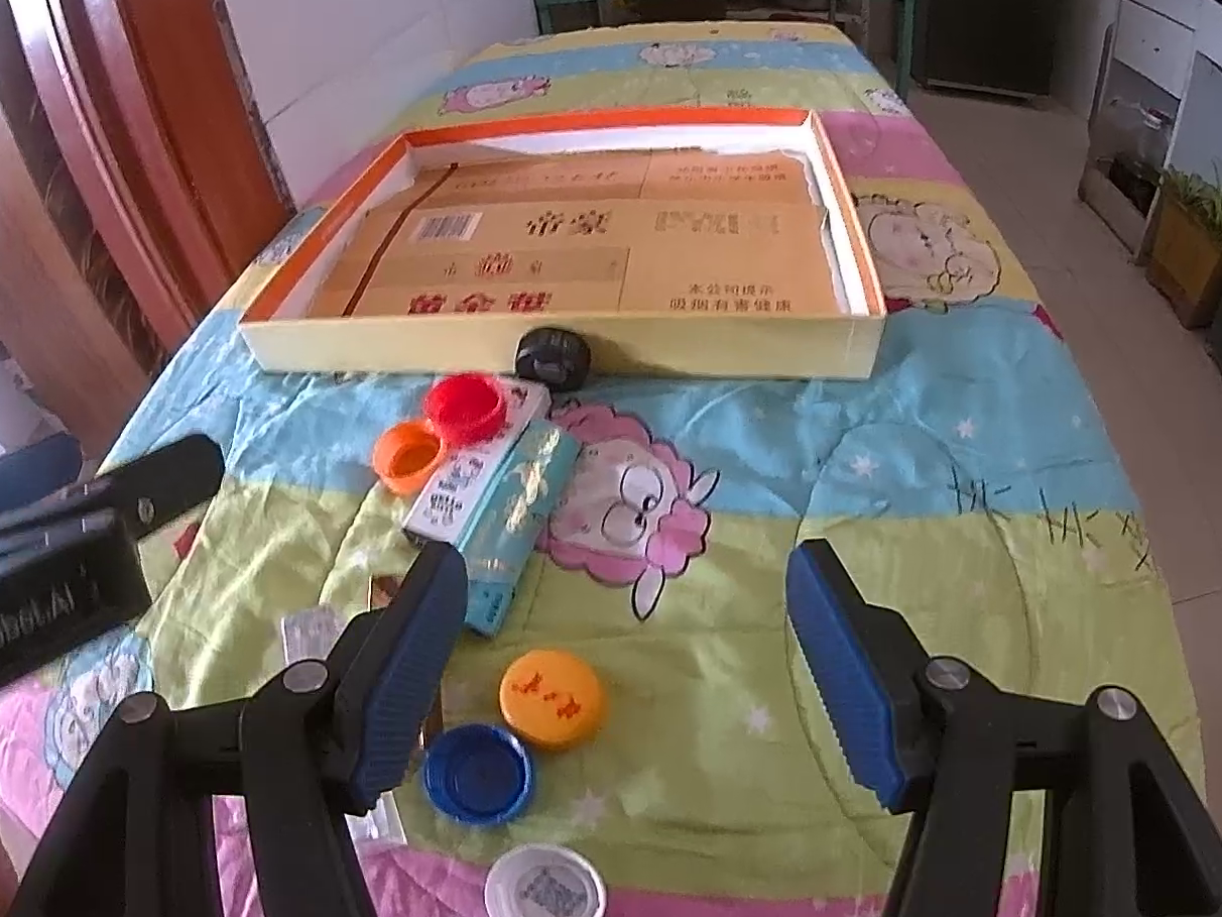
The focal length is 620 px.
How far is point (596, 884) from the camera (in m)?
0.117
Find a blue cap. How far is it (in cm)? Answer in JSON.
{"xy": [476, 774], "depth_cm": 14.6}
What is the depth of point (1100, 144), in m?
1.229
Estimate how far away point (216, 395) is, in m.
0.279
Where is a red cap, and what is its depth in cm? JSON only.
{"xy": [465, 408], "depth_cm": 23.0}
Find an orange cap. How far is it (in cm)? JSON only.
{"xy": [407, 457], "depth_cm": 23.0}
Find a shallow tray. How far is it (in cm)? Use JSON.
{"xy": [722, 346], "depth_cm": 23.9}
